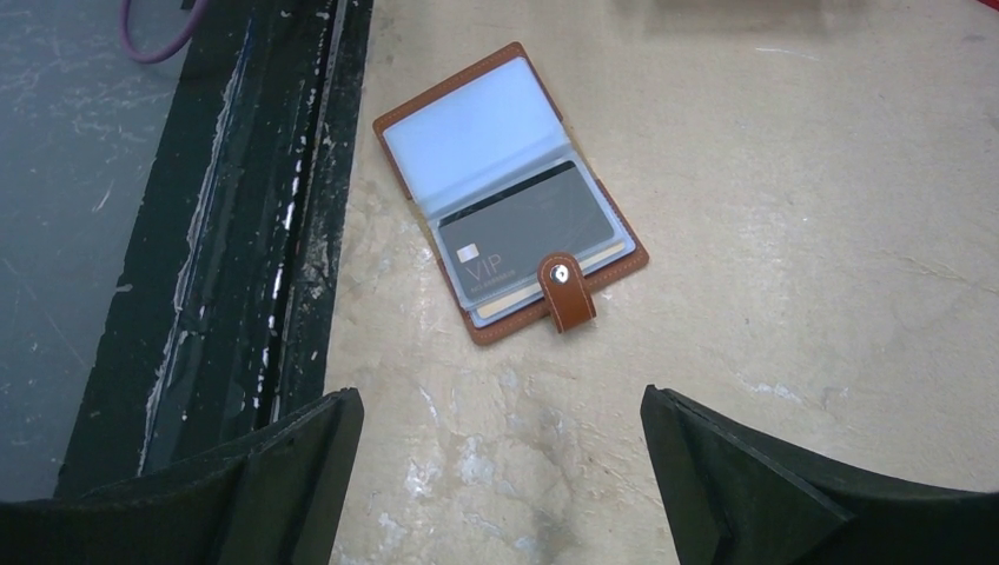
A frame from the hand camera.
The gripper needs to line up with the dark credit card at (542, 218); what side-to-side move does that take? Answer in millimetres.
Around 21 millimetres to the right.
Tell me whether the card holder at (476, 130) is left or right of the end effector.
Should be left.
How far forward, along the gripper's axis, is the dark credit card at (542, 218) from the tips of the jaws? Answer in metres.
Estimated 0.138 metres.
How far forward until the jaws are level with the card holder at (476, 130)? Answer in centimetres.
Still 18.9 centimetres.
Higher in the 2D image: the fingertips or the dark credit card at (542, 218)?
In the 2D image, the dark credit card at (542, 218) appears higher than the fingertips.
